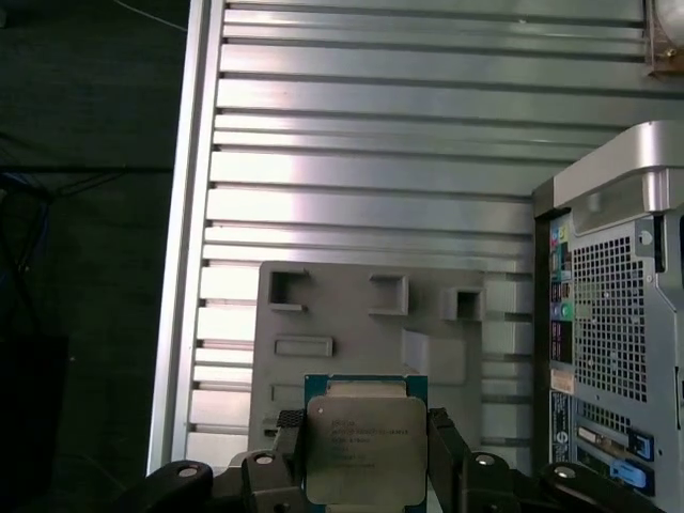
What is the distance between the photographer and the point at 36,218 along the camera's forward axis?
1.200 m

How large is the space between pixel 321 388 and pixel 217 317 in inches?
11.20

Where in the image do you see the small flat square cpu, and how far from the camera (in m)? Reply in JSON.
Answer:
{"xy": [360, 459], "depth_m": 0.149}

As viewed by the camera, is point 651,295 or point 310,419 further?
point 651,295

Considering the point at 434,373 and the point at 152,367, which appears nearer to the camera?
the point at 434,373

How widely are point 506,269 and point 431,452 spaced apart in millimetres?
313

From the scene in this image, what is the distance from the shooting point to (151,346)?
1.249m

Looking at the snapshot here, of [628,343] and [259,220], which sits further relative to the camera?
[259,220]

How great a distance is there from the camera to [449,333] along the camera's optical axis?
0.408 metres

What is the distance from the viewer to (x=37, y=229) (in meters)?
1.207

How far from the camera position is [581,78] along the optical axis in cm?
44.4

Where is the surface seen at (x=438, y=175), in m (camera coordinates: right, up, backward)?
(0.101, 0.087, -0.433)

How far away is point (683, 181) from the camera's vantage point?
10.17 inches

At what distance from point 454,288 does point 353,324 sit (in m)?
0.102

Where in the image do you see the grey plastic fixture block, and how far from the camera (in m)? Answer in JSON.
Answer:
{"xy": [342, 322], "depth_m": 0.409}

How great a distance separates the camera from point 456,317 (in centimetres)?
40.4

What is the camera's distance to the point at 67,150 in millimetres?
1331

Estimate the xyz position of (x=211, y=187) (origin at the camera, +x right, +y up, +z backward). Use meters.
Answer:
(-0.132, 0.076, -0.436)

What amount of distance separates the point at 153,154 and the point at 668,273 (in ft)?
4.486
